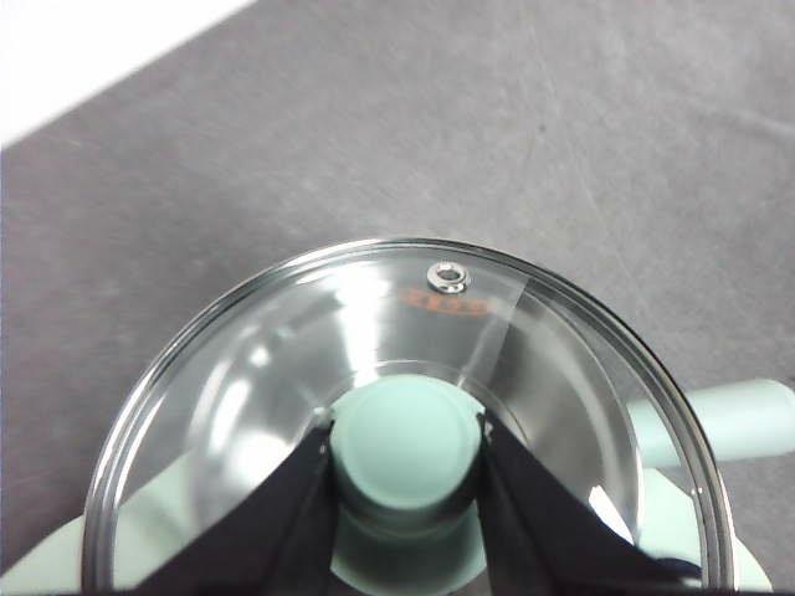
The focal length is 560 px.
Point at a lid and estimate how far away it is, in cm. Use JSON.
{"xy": [390, 340], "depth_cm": 17.0}
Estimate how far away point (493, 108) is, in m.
0.46
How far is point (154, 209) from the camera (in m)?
0.41
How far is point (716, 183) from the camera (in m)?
0.43
